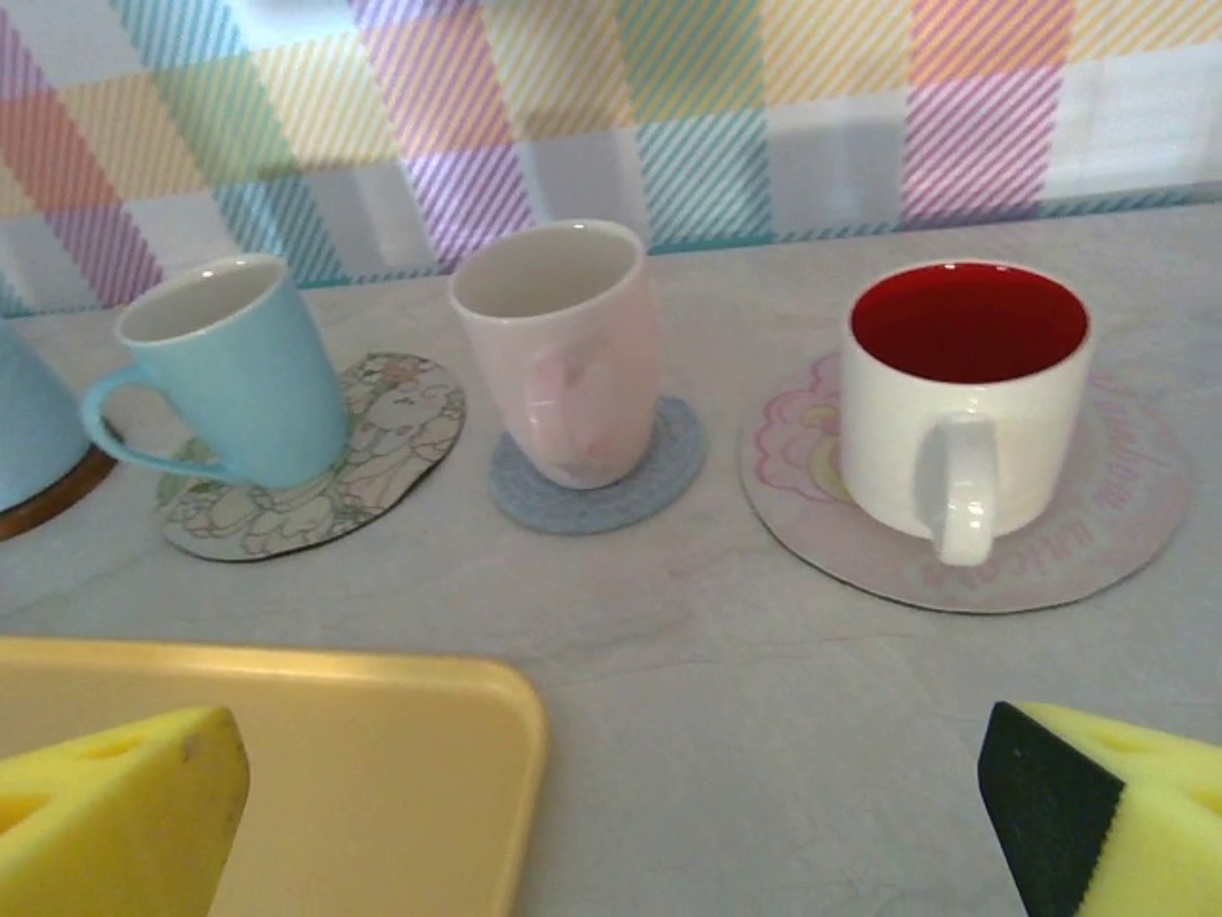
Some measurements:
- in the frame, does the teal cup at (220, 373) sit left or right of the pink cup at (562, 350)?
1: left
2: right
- 1: left
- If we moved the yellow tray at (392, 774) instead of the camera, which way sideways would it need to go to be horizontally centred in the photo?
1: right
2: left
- 1: right
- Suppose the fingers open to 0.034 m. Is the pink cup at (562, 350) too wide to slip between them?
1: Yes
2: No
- 1: Yes
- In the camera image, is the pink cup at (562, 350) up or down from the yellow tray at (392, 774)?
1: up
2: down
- 1: up
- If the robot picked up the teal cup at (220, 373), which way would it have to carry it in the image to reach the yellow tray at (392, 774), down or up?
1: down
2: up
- 1: down
